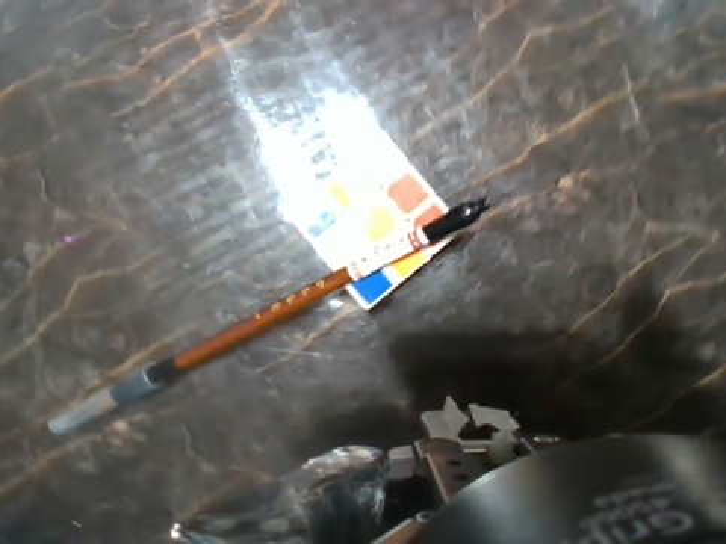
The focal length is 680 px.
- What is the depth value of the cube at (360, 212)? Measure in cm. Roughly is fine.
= 29
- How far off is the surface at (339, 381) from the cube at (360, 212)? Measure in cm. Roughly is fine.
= 10
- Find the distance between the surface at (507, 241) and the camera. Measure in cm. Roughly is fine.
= 35
